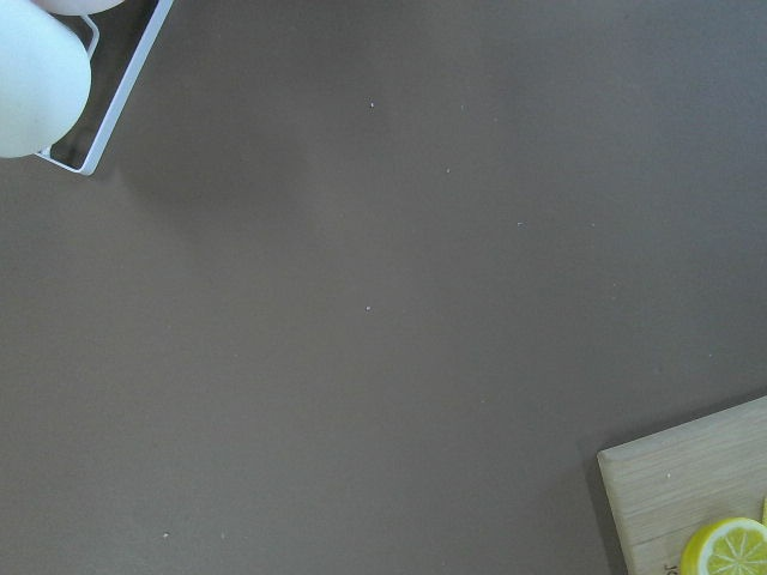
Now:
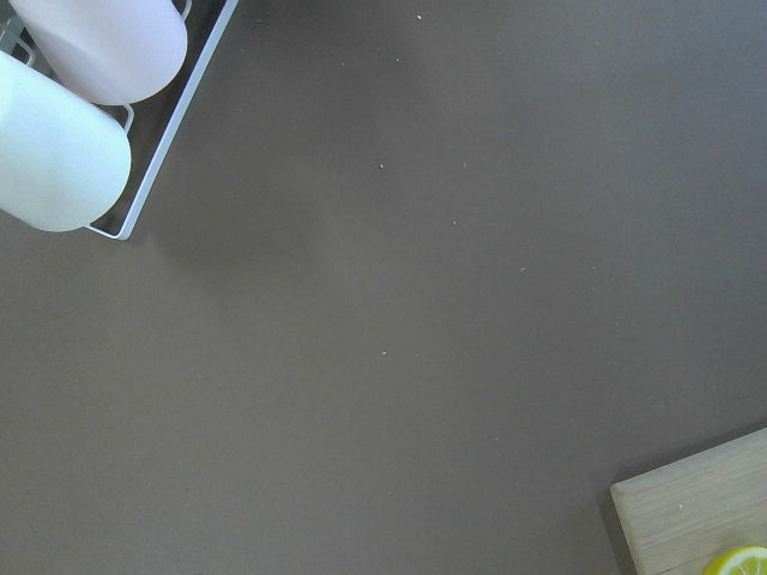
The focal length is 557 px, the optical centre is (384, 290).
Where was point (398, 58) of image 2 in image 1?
out of view
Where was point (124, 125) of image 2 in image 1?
[87, 43]
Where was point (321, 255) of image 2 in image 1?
[304, 200]
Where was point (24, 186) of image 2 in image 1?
out of view
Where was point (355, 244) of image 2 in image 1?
[341, 190]
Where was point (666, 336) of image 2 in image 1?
[666, 299]
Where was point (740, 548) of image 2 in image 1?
[726, 518]
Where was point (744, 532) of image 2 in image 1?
[731, 503]
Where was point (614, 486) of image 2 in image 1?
[601, 453]
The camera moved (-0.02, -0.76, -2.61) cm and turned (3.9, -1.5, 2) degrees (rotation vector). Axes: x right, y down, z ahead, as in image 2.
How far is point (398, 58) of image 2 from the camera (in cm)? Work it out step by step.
In image 1: out of view, so can't triangulate
Depth by eye ~ 40.4 cm
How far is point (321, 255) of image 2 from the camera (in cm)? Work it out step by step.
In image 1: (304, 200)
Lens distortion: small
Corrected for the turn = (304, 200) rotated by (-3.9, 1.5, -2) degrees = (317, 241)
Shift in y = 241 - 255 = -14 px
Pixels from centre = 241 - 290 = -49 px
Depth = (focal length * move down - pixels from centre * move ahead) / shift = (557 * (-0.76) - (-49) * (-2.61)) / (-14) = (-423.32 - 127.89) / (-14) = -551.21 / (-14) = 39.4 cm
